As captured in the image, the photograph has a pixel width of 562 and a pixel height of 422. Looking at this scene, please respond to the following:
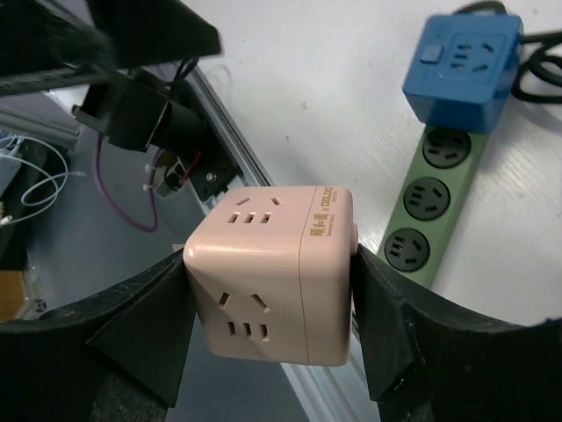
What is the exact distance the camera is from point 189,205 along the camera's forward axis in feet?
1.564

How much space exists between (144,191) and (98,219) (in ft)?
0.425

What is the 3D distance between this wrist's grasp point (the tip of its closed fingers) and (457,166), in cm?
19.6

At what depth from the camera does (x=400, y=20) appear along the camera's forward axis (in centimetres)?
35.1

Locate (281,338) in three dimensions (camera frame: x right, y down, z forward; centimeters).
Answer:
(-0.2, 4.7, 12.4)

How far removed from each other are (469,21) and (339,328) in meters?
0.223

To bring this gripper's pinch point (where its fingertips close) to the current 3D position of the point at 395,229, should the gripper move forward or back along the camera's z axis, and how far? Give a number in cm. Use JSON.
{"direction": "forward", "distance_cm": 14.5}

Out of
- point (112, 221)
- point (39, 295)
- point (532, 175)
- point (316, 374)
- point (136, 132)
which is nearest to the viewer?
point (532, 175)

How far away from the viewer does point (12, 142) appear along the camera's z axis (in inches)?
28.18

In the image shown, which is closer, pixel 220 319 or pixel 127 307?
pixel 127 307

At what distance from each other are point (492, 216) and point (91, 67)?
0.954 ft

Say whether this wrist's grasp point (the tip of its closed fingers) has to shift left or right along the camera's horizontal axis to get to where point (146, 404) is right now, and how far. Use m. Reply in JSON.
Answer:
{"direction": "left", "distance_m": 0.033}

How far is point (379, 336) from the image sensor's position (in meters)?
0.100

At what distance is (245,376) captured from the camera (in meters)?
0.382

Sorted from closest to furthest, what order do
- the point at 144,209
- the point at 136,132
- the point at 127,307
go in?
the point at 127,307 → the point at 136,132 → the point at 144,209

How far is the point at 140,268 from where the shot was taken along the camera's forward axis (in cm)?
51.2

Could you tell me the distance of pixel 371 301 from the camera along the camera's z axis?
109 mm

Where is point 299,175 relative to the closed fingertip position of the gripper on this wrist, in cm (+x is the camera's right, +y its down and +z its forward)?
(1.8, -5.7, 24.1)

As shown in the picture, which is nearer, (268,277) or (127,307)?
(127,307)

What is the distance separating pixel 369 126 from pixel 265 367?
10.93 inches

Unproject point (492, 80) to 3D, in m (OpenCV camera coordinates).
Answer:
(0.128, -0.081, 0.214)

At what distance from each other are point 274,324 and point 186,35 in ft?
0.529

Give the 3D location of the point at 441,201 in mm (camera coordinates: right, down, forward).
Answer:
(122, -6, 274)

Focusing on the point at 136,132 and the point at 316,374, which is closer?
the point at 316,374

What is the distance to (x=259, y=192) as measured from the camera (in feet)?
0.484

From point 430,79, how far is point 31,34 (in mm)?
222

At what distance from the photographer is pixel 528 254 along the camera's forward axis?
0.263m
